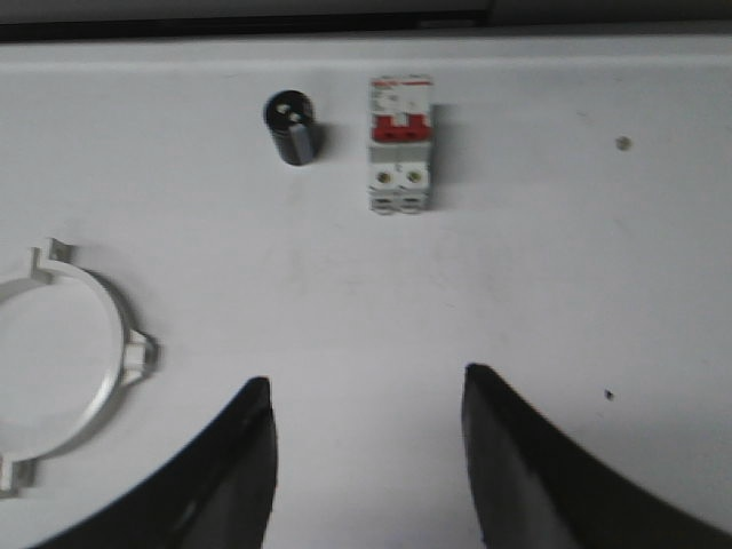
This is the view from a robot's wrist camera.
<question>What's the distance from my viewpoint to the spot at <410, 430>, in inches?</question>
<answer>Maybe 13.1 inches.</answer>
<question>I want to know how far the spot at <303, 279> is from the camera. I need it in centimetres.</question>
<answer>It's roughly 36.1 centimetres from the lens.</answer>
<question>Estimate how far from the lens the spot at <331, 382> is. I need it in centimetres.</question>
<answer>Its depth is about 34.3 centimetres.</answer>
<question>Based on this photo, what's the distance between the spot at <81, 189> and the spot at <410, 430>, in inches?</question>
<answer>It's about 10.6 inches.</answer>
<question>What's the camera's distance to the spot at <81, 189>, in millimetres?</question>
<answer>Its depth is about 385 millimetres.</answer>
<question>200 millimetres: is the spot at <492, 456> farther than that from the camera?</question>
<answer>nope</answer>
